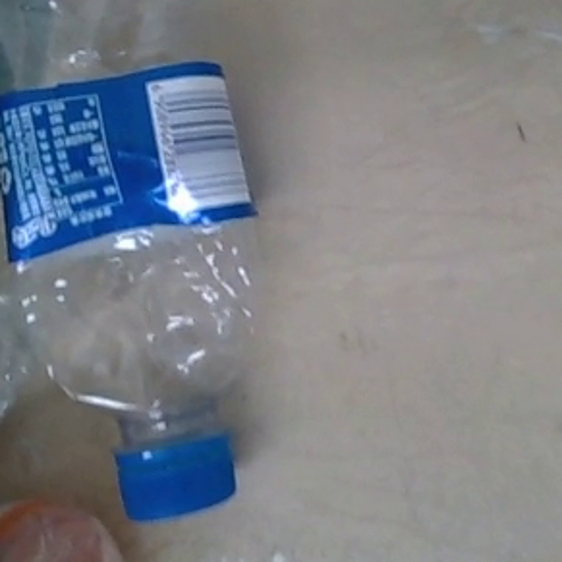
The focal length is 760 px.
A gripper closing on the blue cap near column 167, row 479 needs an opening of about 1.9 centimeters.
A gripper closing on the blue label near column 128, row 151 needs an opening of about 3.7 centimeters.
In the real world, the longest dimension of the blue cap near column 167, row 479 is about 2.9 centimeters.
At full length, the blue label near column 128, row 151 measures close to 6.0 centimeters.
